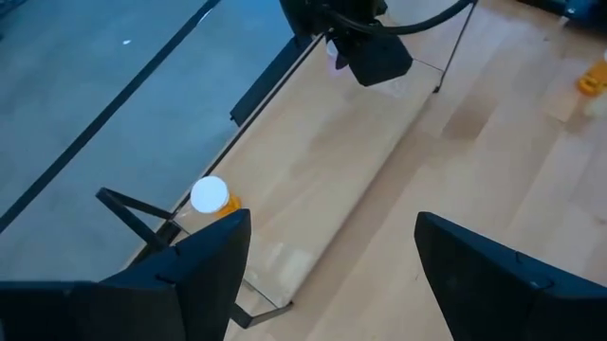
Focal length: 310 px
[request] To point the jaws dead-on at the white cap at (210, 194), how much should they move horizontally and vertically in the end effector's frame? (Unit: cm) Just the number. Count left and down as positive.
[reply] 13, 9
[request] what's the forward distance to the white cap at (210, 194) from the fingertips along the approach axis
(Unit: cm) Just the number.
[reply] 24
